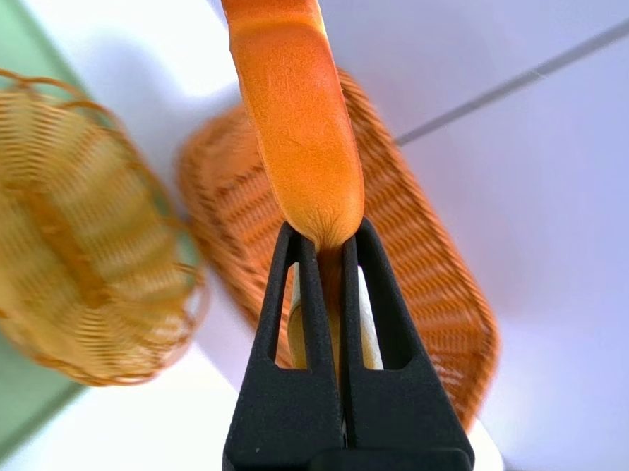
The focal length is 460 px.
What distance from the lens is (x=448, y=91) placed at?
0.346 metres

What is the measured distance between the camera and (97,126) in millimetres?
261

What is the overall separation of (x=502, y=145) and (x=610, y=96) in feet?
0.229

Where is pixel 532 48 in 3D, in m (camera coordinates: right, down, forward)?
(0.139, -0.120, 0.304)

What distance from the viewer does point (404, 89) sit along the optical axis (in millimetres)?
362

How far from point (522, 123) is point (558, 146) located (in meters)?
0.028

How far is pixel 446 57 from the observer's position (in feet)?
1.094

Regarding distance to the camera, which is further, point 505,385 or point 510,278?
point 505,385

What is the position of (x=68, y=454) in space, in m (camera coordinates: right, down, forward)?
(-0.140, 0.125, 0.247)

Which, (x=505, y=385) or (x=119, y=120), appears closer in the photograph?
(x=119, y=120)

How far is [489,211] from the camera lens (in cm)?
38.0

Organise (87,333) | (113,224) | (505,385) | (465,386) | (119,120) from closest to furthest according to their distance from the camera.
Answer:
(87,333)
(113,224)
(119,120)
(465,386)
(505,385)

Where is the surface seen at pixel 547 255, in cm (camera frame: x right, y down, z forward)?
(18.3, 1.6, 37.5)

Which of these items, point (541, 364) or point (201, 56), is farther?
point (541, 364)

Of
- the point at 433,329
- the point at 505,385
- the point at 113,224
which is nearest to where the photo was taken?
the point at 113,224

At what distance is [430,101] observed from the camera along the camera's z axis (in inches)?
14.03

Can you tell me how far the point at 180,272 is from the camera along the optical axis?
0.277 meters

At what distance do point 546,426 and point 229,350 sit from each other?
1.138ft

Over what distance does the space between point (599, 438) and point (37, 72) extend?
565 millimetres

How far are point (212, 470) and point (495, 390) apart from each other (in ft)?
1.035

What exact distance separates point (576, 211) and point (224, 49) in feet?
1.040

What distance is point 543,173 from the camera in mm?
342

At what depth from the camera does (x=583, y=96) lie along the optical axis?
30.5cm
